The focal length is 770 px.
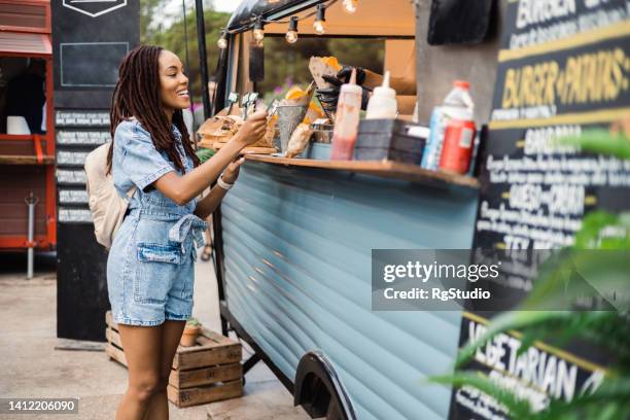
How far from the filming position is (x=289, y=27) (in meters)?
4.58

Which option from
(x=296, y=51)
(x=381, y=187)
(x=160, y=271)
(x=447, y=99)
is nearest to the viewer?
(x=447, y=99)

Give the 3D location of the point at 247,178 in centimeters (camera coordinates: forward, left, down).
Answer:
(486, 42, -20)

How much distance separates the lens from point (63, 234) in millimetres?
6137

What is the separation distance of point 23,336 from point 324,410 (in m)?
3.86

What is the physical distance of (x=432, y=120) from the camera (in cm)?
222

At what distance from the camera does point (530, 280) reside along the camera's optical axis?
1.88 meters

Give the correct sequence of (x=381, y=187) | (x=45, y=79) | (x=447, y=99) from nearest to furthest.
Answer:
1. (x=447, y=99)
2. (x=381, y=187)
3. (x=45, y=79)

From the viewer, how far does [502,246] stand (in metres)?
1.99

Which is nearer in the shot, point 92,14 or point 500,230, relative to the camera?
point 500,230

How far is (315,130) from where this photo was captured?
343 cm

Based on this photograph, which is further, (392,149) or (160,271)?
(160,271)

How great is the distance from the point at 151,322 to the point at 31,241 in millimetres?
6003

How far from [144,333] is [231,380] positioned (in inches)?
70.2

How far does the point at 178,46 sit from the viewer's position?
26.3 m

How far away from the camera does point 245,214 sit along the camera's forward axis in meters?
4.91

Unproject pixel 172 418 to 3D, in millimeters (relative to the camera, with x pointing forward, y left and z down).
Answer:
(4672, 862, 1260)

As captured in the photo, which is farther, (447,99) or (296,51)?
(296,51)

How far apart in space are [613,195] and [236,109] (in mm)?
3288

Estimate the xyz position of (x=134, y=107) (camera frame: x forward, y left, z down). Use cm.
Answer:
(340, 79, -45)

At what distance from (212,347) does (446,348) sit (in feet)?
9.31

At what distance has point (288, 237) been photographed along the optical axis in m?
3.89

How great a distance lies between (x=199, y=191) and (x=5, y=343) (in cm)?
387
